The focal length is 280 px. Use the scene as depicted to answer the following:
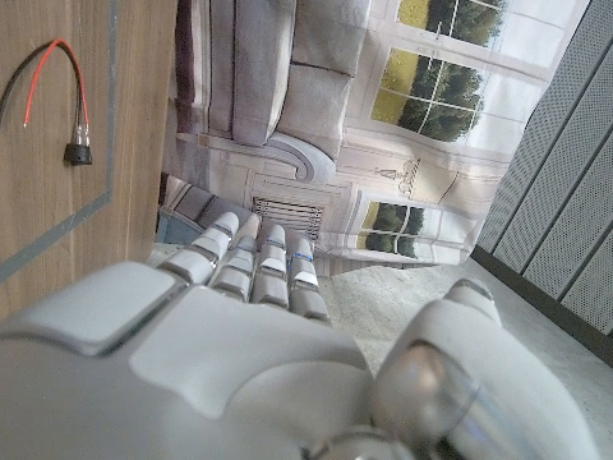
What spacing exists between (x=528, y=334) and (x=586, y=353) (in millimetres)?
254

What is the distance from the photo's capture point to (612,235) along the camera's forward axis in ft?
3.33

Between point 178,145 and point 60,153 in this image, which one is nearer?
point 60,153

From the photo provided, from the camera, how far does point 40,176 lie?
0.30 metres

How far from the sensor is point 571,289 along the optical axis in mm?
1110

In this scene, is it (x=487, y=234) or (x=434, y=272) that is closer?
(x=434, y=272)

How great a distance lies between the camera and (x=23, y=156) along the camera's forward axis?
26.9 cm

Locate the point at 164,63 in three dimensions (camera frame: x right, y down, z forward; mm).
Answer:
(-261, -284, 553)

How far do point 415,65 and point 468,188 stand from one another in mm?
342

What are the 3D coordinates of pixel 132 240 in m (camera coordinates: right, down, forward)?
(-0.341, 0.021, 0.581)

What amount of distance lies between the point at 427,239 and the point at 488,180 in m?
0.22

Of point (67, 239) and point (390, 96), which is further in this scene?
point (390, 96)

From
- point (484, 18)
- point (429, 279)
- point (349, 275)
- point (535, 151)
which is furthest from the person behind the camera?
point (535, 151)

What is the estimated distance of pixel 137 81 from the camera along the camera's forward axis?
1.509 feet

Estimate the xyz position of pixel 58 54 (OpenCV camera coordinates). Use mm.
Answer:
(-231, -151, 286)

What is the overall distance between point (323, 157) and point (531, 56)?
1.742 feet

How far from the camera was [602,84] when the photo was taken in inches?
44.34

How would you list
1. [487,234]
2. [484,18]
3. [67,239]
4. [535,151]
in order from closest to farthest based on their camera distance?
[67,239] → [484,18] → [535,151] → [487,234]

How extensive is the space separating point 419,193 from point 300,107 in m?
0.39

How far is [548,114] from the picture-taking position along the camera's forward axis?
1.30 meters

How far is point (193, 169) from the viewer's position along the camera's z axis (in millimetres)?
692

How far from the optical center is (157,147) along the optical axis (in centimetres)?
61.2

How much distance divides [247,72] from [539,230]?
1.41m
